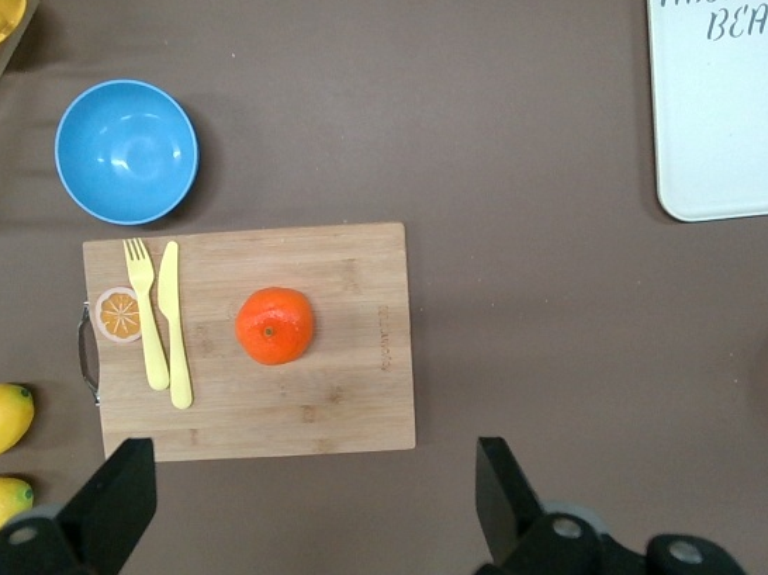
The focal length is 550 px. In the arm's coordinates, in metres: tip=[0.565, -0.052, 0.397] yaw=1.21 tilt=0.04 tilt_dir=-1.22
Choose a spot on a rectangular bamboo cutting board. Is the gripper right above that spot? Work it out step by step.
Rectangular bamboo cutting board: pixel (339, 399)
Spot straight below the gripper: (352, 261)
Error right in the picture ≈ -0.016 m
Error up in the picture ≈ -0.144 m
Picture right, in the arm's axes = (cos(yaw), sin(yaw)) = (cos(1.21), sin(1.21)) = (0.353, 0.936)
Picture up, in the arm's axes = (-sin(yaw), cos(yaw)) = (-0.936, 0.353)
Move = error right × picture right + error up × picture up = -0.016 × (0.353, 0.936) + (-0.144) × (-0.936, 0.353) = (0.129, -0.066) m
Goal = tip + move = (0.565, -0.052) + (0.129, -0.066) = (0.694, -0.118) m
Distance to move = √(0.129² + (-0.066)²) = 0.145 m
Lined up (within 0.02 m)? 0.145 ≥ 0.02, so no
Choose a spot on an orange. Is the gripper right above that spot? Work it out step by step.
Orange: pixel (273, 322)
Spot straight below the gripper: (352, 261)
Error right in the picture ≈ -0.072 m
Error up in the picture ≈ -0.046 m
Picture right, in the arm's axes = (cos(yaw), sin(yaw)) = (cos(1.21), sin(1.21)) = (0.353, 0.936)
Picture up, in the arm's axes = (-sin(yaw), cos(yaw)) = (-0.936, 0.353)
Move = error right × picture right + error up × picture up = -0.072 × (0.353, 0.936) + (-0.046) × (-0.936, 0.353) = (0.018, -0.084) m
Goal = tip + move = (0.565, -0.052) + (0.018, -0.084) = (0.583, -0.136) m
Distance to move = √(0.018² + (-0.084)²) = 0.086 m
Lined up (within 0.02 m)? 0.086 ≥ 0.02, so no
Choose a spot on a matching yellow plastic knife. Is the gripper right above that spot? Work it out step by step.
Matching yellow plastic knife: pixel (168, 287)
Spot straight below the gripper: (352, 261)
Error right in the picture ≈ -0.189 m
Error up in the picture ≈ -0.023 m
Picture right, in the arm's axes = (cos(yaw), sin(yaw)) = (cos(1.21), sin(1.21)) = (0.353, 0.936)
Picture up, in the arm's axes = (-sin(yaw), cos(yaw)) = (-0.936, 0.353)
Move = error right × picture right + error up × picture up = -0.189 × (0.353, 0.936) + (-0.023) × (-0.936, 0.353) = (-0.045, -0.185) m
Goal = tip + move = (0.565, -0.052) + (-0.045, -0.185) = (0.520, -0.237) m
Distance to move = √((-0.045)² + (-0.185)²) = 0.190 m
Lined up (within 0.02 m)? 0.190 ≥ 0.02, so no
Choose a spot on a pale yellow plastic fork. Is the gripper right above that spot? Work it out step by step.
Pale yellow plastic fork: pixel (139, 265)
Spot straight below the gripper: (352, 261)
Error right in the picture ≈ -0.216 m
Error up in the picture ≈ 0.001 m
Picture right, in the arm's axes = (cos(yaw), sin(yaw)) = (cos(1.21), sin(1.21)) = (0.353, 0.936)
Picture up, in the arm's axes = (-sin(yaw), cos(yaw)) = (-0.936, 0.353)
Move = error right × picture right + error up × picture up = -0.216 × (0.353, 0.936) + 0.001 × (-0.936, 0.353) = (-0.077, -0.202) m
Goal = tip + move = (0.565, -0.052) + (-0.077, -0.202) = (0.488, -0.254) m
Distance to move = √((-0.077)² + (-0.202)²) = 0.216 m
Lined up (within 0.02 m)? 0.216 ≥ 0.02, so no
